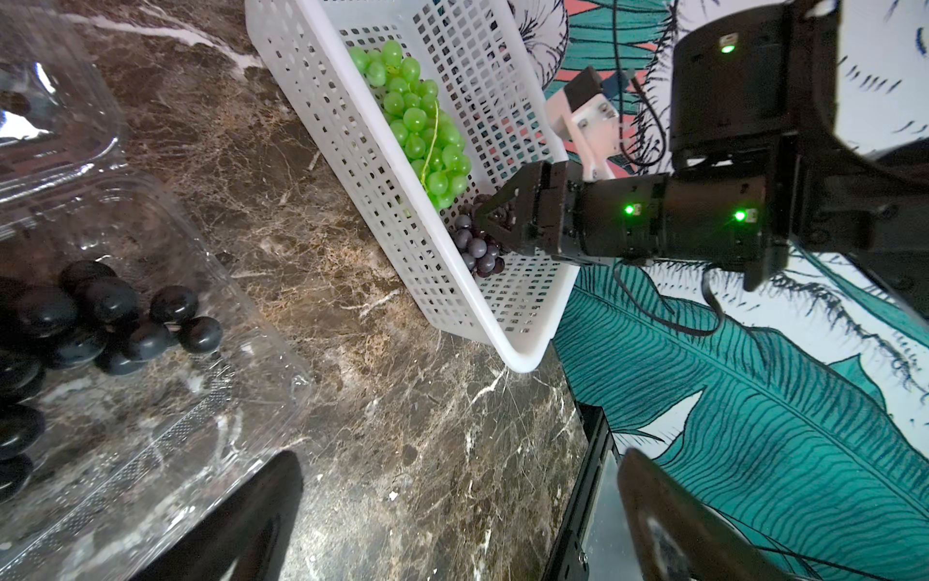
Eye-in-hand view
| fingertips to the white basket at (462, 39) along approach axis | 38 cm |
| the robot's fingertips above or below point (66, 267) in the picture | below |
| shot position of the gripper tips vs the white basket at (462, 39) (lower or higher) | lower |
